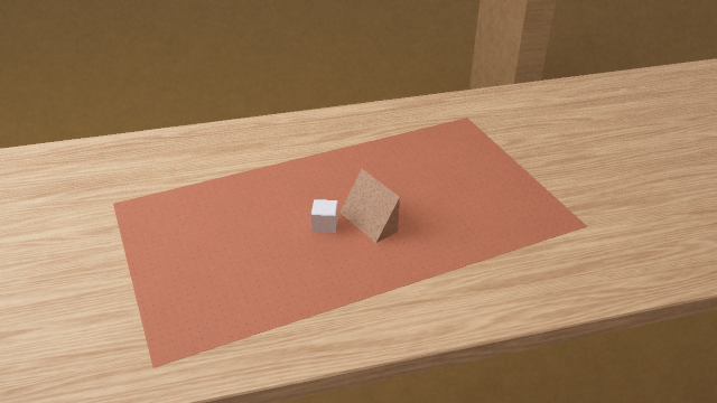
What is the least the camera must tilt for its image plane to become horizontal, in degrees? 52°
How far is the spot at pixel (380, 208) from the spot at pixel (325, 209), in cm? 7.2 cm
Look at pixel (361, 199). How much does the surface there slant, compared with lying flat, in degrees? 57°
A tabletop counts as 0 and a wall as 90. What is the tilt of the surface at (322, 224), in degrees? 90°
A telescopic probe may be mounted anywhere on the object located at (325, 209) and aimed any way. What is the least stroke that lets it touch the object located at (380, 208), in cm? 0.9 cm
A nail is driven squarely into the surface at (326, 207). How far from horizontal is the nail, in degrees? 90°
